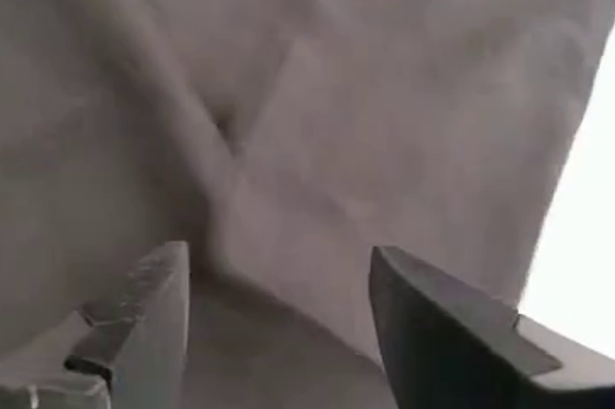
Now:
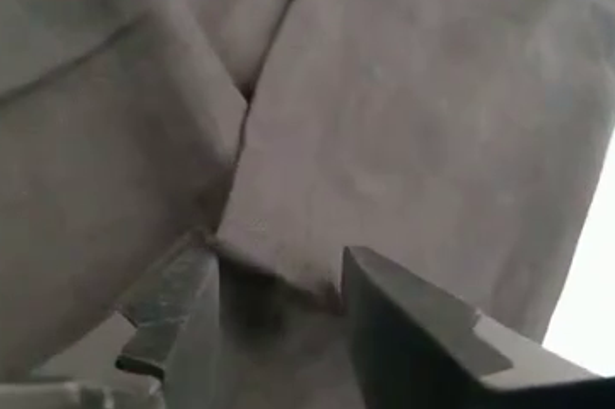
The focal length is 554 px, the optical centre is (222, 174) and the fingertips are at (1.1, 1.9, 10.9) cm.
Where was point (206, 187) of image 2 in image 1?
[199, 217]
